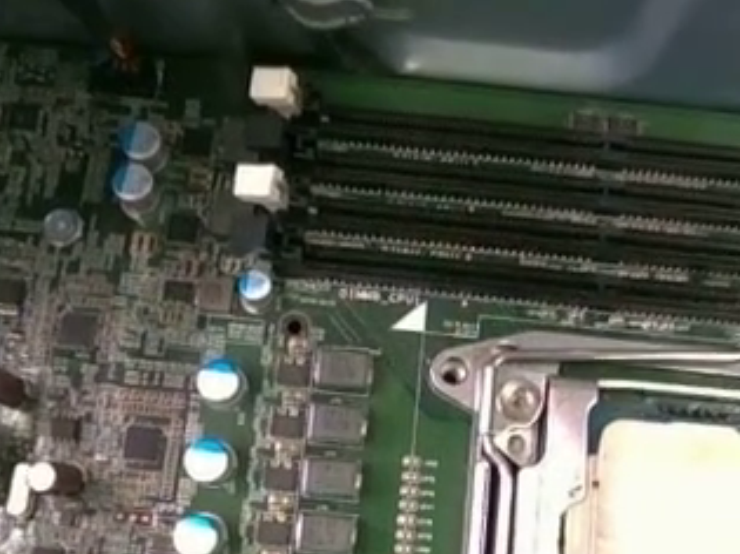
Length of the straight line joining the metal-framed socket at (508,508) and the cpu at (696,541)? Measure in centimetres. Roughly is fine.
About 3 cm apart.
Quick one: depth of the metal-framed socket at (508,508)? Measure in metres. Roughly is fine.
That's 0.17 m.
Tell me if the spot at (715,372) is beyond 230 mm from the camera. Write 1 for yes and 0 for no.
0
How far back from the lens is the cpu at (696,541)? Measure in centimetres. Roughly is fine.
It's roughly 17 cm from the lens.
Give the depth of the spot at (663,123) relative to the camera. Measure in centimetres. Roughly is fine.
Looks like 20 cm.
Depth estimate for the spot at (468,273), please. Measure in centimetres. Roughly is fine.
The depth is 19 cm.
